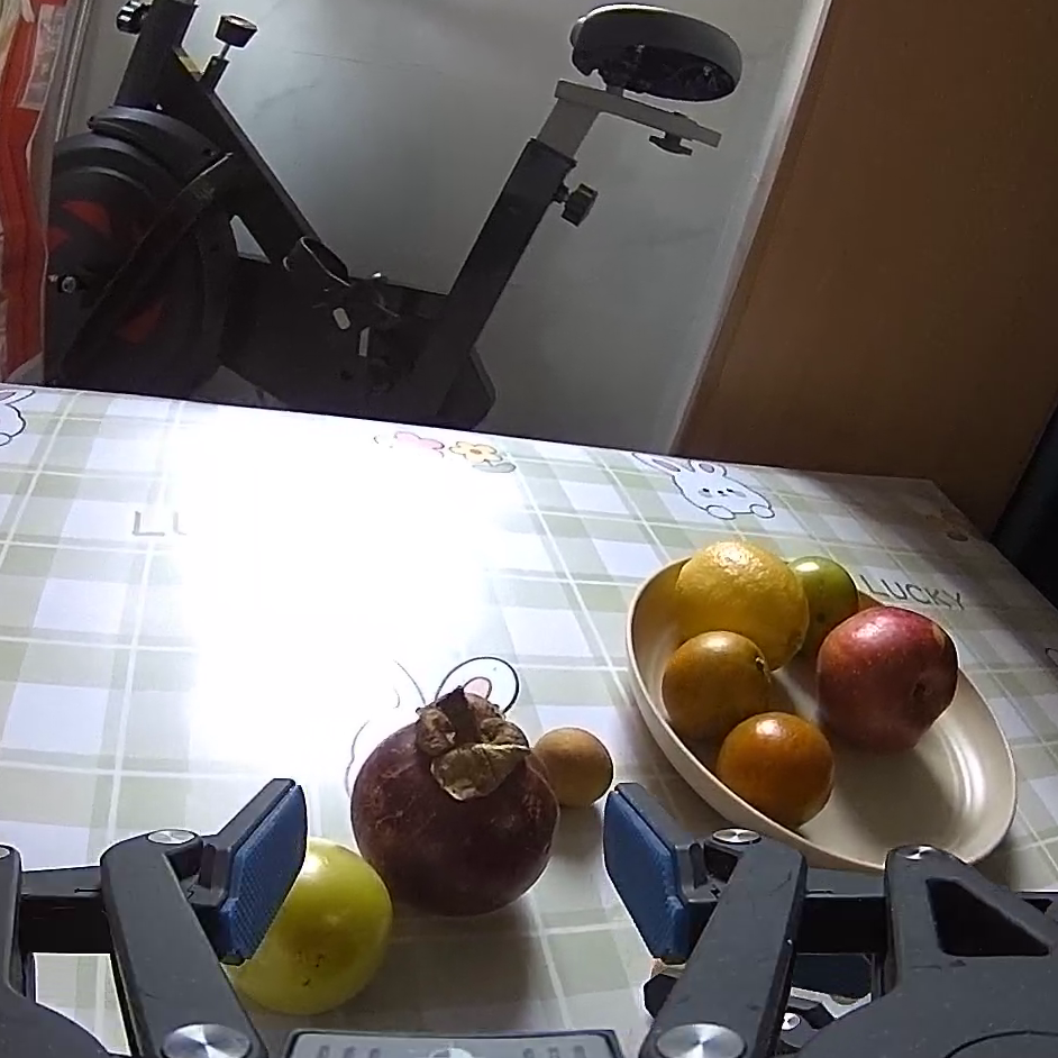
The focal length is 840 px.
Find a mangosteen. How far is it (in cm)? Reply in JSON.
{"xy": [454, 820], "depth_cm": 21.5}
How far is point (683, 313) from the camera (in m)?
1.313
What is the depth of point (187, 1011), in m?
0.066
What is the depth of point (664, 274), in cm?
128.7
